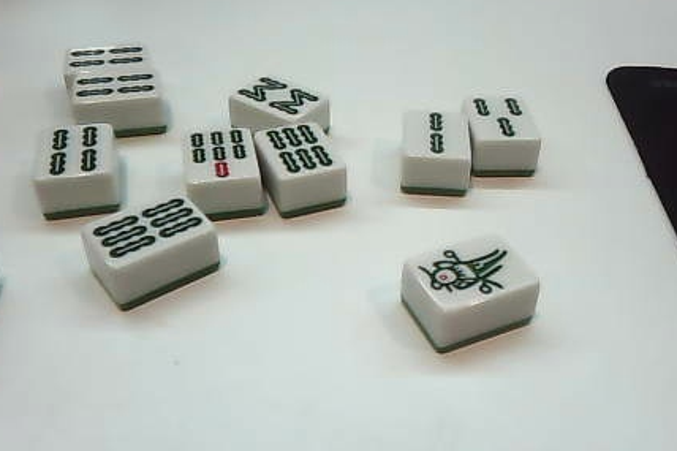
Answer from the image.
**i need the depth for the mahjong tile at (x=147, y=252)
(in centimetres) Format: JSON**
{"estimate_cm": 27}

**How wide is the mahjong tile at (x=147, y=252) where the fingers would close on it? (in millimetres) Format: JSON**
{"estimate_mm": 47}

